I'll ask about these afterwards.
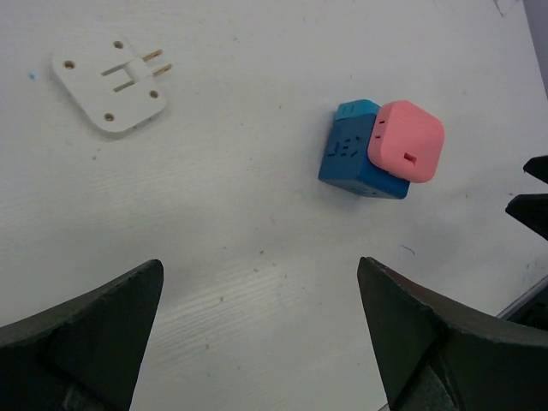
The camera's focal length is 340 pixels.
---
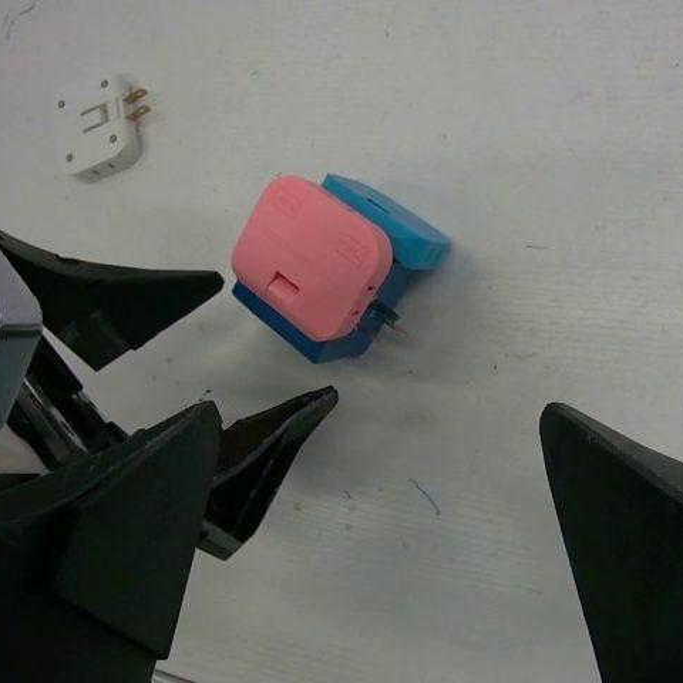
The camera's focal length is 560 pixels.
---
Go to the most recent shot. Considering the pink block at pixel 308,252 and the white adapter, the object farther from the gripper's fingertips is the white adapter.
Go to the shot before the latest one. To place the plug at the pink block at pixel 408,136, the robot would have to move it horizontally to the right in the image.
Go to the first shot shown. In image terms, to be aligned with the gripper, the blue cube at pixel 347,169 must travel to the left.
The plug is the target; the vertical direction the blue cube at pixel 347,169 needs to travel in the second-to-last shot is up.
